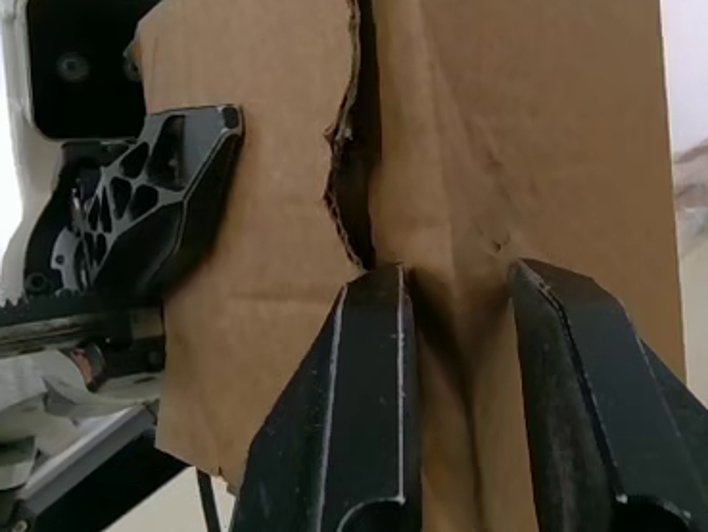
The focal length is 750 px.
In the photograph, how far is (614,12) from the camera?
12.6 cm

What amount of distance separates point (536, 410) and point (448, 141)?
3.6cm

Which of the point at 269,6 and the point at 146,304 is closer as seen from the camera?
the point at 269,6

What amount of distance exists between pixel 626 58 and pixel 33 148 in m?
0.15

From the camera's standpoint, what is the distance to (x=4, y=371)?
0.26 metres

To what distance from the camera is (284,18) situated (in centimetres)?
11.2

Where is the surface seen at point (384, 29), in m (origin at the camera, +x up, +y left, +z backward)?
(0.031, -0.004, -0.098)

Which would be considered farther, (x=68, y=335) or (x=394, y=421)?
(x=68, y=335)

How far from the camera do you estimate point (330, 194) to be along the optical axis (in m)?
0.11

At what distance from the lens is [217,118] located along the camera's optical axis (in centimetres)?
12.7

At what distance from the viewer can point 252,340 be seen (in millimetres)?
132

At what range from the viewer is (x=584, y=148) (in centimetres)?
11.8

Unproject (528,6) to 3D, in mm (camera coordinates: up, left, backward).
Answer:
(38, -26, -108)

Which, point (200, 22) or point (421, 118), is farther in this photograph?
point (200, 22)

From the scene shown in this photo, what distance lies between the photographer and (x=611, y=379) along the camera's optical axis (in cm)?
6.7

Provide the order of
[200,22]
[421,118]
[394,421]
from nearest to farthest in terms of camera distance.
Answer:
[394,421], [421,118], [200,22]

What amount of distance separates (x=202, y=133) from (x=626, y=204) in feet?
0.24

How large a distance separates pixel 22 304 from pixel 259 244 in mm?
68

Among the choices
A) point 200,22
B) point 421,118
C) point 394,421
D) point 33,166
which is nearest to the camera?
point 394,421

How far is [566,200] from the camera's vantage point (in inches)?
4.48

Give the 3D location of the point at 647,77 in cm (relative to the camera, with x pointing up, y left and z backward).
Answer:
(3.5, -5.4, -13.3)

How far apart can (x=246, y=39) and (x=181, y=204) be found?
33 millimetres
